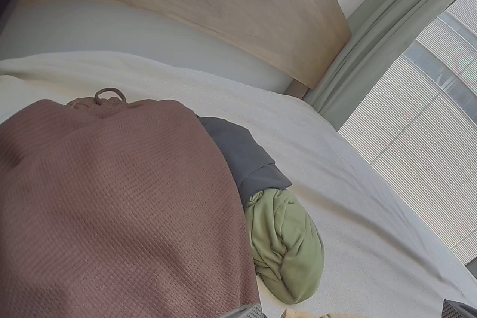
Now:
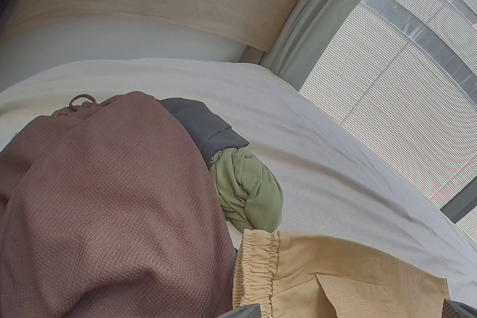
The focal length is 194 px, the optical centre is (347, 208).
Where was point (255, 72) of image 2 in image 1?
[298, 106]
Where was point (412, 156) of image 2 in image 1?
[442, 209]
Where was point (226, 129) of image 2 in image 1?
[269, 164]
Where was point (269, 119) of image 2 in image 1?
[310, 157]
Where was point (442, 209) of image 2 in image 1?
[467, 266]
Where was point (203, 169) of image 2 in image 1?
[238, 212]
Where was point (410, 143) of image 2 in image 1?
[442, 195]
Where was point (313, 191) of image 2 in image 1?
[352, 245]
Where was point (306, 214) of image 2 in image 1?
[344, 274]
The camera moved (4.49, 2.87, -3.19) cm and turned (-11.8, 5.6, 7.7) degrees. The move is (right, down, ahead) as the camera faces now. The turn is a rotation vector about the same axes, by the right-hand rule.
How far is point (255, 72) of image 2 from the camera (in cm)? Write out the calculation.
Match in image 1: (298, 106)
Lens distortion: too large to triangulate
Estimated depth ≈ 69.3 cm
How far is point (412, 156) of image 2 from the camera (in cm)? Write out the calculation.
Match in image 1: (442, 209)
Lens distortion: too large to triangulate
Estimated depth ≈ 124.6 cm
